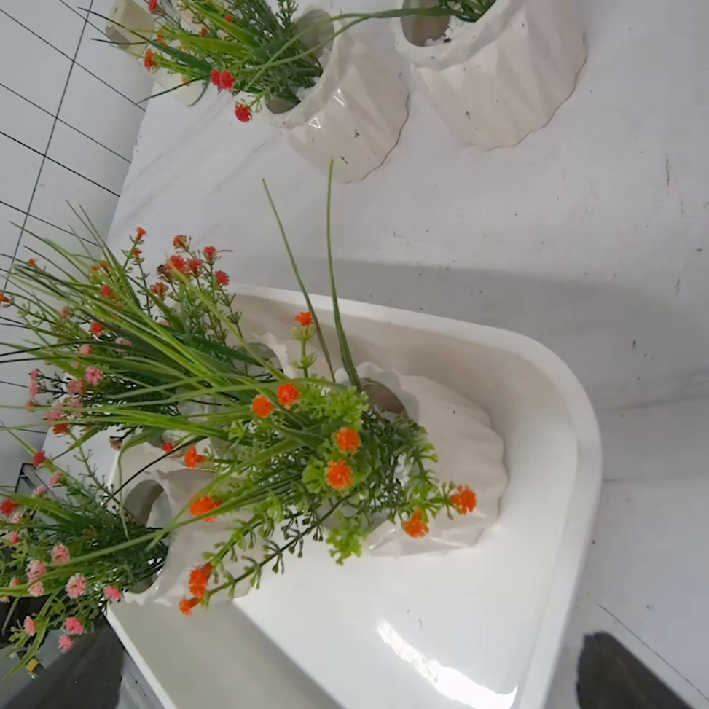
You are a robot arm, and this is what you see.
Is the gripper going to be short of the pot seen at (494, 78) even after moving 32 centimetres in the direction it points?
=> no
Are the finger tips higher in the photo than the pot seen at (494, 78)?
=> no
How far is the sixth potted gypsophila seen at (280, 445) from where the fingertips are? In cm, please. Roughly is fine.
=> 8 centimetres
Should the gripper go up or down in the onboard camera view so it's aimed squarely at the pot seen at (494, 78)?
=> up
